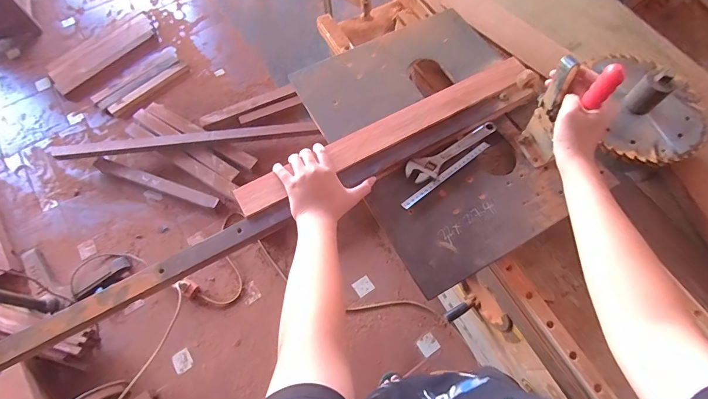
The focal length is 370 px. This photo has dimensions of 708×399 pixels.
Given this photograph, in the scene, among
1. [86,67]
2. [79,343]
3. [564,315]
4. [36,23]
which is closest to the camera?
[564,315]

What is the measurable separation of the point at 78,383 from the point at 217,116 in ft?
3.684

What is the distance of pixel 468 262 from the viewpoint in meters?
0.569

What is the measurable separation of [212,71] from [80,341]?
4.346 feet

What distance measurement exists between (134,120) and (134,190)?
0.336 m

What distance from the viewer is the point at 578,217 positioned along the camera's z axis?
46.4cm

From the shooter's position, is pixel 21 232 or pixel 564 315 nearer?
pixel 564 315

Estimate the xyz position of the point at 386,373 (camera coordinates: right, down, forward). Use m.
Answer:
(0.111, 0.590, 1.247)

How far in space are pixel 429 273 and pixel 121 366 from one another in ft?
4.259

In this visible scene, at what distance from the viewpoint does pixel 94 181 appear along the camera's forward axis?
1670mm

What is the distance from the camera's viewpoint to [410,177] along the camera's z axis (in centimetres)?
62.0

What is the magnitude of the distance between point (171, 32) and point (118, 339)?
157.7 centimetres

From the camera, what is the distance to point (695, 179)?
2.162 feet

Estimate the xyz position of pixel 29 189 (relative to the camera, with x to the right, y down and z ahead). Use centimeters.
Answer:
(-140.6, -4.4, 164.4)

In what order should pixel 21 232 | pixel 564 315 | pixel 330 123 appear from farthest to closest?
pixel 21 232 > pixel 330 123 > pixel 564 315

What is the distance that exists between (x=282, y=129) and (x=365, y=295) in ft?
2.619

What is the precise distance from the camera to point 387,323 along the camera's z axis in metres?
1.341

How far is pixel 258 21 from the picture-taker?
7.232ft

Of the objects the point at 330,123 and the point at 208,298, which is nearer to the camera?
the point at 330,123

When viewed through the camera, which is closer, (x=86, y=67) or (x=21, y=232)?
(x=21, y=232)

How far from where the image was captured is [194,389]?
1.257 m

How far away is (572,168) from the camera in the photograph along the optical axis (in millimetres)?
487

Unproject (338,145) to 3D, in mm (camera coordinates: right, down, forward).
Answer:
(-25, -90, 622)
